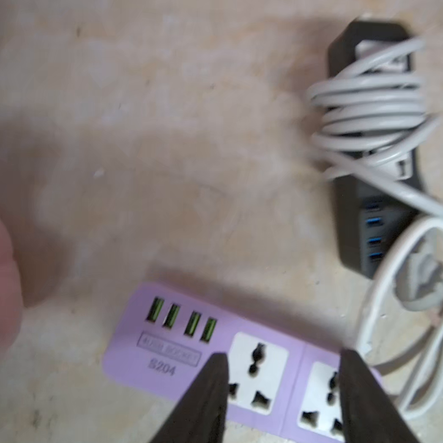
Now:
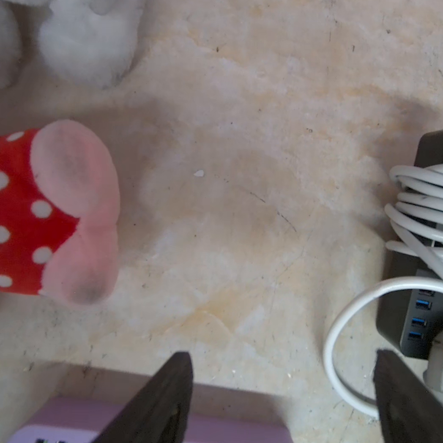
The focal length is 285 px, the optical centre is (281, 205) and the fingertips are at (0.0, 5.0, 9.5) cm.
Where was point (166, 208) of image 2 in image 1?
[73, 221]
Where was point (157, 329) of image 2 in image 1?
[102, 350]
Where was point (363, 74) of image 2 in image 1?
[254, 7]
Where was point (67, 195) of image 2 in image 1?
out of view
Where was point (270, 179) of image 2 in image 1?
[182, 151]
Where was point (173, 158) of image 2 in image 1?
[63, 166]
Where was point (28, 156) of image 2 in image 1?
out of view
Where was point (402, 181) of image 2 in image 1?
[320, 103]
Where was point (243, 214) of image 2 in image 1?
[163, 199]
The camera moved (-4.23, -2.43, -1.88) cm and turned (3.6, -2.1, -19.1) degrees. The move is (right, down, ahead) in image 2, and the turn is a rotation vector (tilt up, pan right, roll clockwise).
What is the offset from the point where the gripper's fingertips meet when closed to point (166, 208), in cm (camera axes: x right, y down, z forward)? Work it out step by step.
Match in image 1: (73, 221)
Lens distortion: small
Corrected for the turn = (73, 221) rotated by (-3.6, 2.1, 19.1) degrees = (92, 173)
Shift in x = 92 - 166 = -74 px
Pixels from centre = 92 - 281 = -189 px
Depth = (focal length * move right - pixels from centre * move ahead) / shift = (285 * (-4.23) - (-189) * (-1.88)) / (-74) = (-1205.55 - 355.32) / (-74) = -1560.87 / (-74) = 21.1 cm
Right of the camera = (x - centre x) * depth / focal length = (166 - 281) * 21.1 / 285 = -8.5 cm
Down from the camera = (y - centre y) * depth / focal length = (208 - 205) * 21.1 / 285 = 0.2 cm
Offset = (right, down, depth) - fingertips = (-8.5, 0.2, 21.1) - (0.0, 5.0, 9.5) = (-8.5, -4.8, 11.6) cm
Between the fingers? no
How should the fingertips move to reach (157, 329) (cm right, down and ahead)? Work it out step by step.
Match in image 1: (102, 350)
Lens distortion: small
Corrected for the turn = (102, 350) rotated by (-3.6, 2.1, 19.1) degrees = (71, 303)
Shift in x = 71 - 157 = -86 px
Pixels from centre = 71 - 281 = -210 px
Depth = (focal length * move right - pixels from centre * move ahead) / shift = (285 * (-4.23) - (-210) * (-1.88)) / (-86) = (-1205.55 - 394.8) / (-86) = -1600.35 / (-86) = 18.6 cm
Right of the camera: about -8.1 cm
Down from the camera: about 7.6 cm
Offset = (right, down, depth) - fingertips = (-8.1, 7.6, 18.6) - (0.0, 5.0, 9.5) = (-8.1, 2.6, 9.1) cm
Between the fingers? no
